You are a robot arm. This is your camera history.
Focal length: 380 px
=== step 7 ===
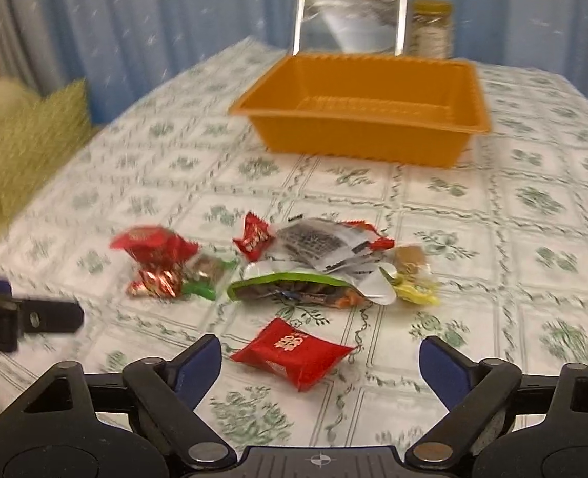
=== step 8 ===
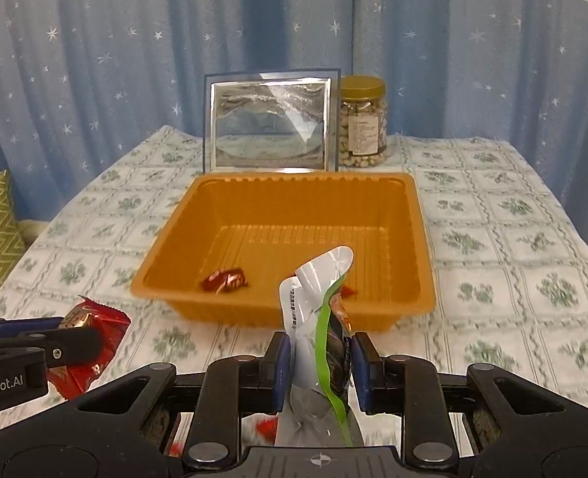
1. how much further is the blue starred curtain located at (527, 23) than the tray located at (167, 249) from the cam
~7.0 in.
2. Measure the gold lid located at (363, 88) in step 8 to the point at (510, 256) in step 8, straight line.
~13.3 in.
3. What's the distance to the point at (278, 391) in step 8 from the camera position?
~3.6 in.
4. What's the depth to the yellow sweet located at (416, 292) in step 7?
~9.4 in.
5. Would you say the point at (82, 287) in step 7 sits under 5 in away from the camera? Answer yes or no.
No.
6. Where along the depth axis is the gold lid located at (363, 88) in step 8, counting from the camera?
~22.1 in.
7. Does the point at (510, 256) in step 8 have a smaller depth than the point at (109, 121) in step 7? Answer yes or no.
Yes.
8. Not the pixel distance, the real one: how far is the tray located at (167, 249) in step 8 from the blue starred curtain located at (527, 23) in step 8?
~29.9 in.
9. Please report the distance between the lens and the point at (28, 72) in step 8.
~32.2 in.
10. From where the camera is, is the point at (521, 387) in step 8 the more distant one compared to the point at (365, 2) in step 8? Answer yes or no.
No.
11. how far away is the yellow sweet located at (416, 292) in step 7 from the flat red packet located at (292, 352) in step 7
~3.6 in.
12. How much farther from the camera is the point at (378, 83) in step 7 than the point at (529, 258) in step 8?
4.1 in.
